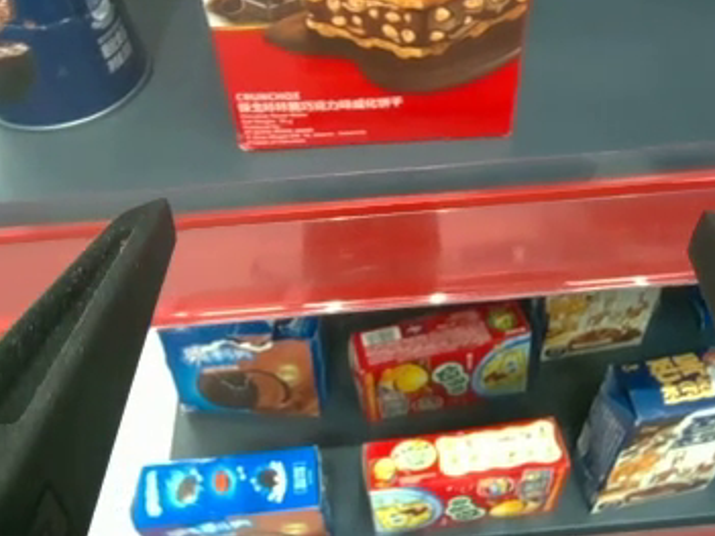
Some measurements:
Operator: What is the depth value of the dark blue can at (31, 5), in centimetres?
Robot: 22.0 centimetres
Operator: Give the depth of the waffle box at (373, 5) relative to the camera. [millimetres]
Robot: 192 millimetres
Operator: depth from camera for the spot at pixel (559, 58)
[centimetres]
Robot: 25.3 centimetres
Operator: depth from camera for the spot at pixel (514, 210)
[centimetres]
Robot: 21.6 centimetres
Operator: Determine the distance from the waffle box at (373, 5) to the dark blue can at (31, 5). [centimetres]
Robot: 11.5 centimetres
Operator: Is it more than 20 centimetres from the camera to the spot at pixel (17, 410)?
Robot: nope
